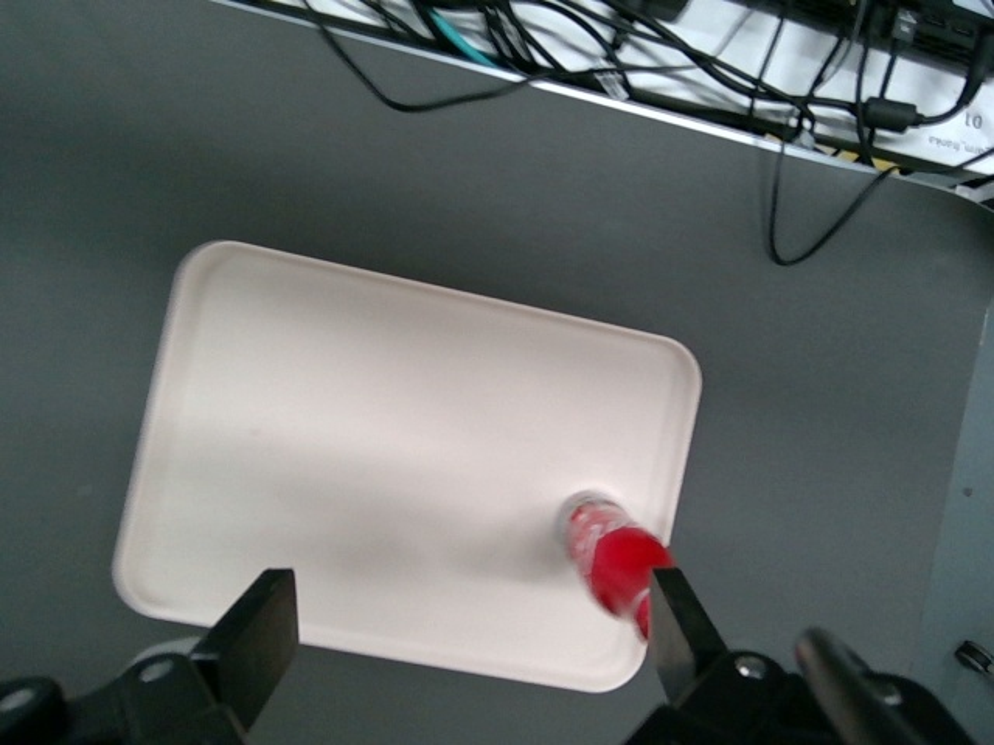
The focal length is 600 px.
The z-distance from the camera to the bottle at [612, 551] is 34 cm.
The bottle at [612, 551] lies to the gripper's right.
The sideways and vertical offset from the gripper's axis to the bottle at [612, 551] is 7 cm right and 7 cm down.
